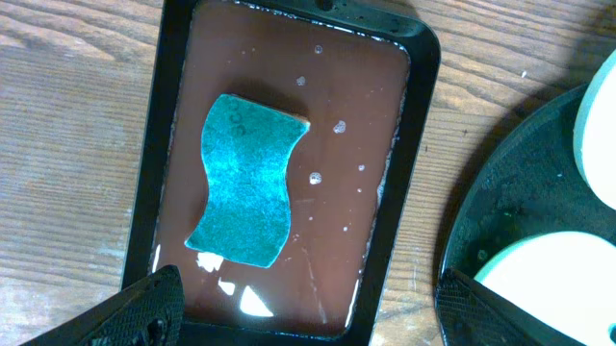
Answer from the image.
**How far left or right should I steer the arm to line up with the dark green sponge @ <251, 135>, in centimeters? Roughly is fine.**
Left 4 centimeters

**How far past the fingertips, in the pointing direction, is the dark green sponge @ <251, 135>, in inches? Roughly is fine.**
5 inches

